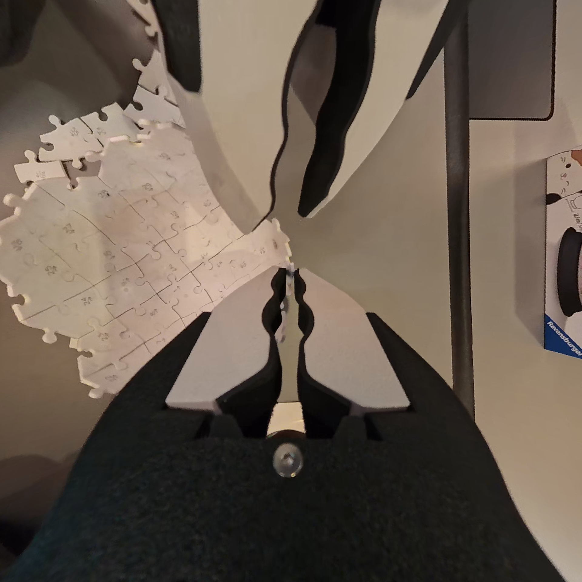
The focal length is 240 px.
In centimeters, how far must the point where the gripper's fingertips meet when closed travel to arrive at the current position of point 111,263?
10.9

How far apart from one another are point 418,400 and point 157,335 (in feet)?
0.511

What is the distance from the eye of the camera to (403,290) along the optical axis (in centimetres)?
22.2

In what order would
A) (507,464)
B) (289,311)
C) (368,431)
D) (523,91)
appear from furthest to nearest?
(507,464) > (523,91) > (289,311) > (368,431)

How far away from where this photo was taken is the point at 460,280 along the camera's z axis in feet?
0.758

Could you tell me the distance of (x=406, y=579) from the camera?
0.036 meters

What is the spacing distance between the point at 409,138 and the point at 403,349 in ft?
0.690

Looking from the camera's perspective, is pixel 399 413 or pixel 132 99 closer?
pixel 399 413

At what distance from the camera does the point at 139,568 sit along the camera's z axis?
0.037m

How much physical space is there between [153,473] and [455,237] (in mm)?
267

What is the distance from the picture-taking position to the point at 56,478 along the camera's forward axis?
0.182 meters

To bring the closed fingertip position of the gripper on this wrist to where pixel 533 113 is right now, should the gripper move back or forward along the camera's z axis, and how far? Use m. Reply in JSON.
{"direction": "forward", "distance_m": 0.086}

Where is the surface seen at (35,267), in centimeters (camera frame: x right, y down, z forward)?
(-12.3, -1.1, 11.7)

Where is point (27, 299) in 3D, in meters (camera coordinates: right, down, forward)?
(-0.124, 0.004, 0.115)

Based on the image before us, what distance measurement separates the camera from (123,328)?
0.151 m

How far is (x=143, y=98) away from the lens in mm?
168

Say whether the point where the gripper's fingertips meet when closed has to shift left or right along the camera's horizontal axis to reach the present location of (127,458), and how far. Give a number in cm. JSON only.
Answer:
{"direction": "left", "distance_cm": 3.5}

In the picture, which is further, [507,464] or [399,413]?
[507,464]

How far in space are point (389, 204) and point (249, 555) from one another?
22.9 centimetres

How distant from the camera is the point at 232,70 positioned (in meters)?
0.053

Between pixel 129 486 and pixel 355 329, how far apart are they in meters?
0.071

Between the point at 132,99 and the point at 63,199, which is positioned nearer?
the point at 63,199

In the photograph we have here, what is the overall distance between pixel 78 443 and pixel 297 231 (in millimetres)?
232

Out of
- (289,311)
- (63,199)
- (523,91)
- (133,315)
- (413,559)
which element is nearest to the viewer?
(413,559)

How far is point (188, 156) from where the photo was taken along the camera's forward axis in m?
0.127

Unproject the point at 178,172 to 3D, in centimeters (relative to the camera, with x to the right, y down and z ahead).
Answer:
(-6.3, -6.6, 13.7)

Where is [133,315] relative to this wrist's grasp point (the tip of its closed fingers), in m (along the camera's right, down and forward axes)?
(-0.101, 0.026, 0.014)
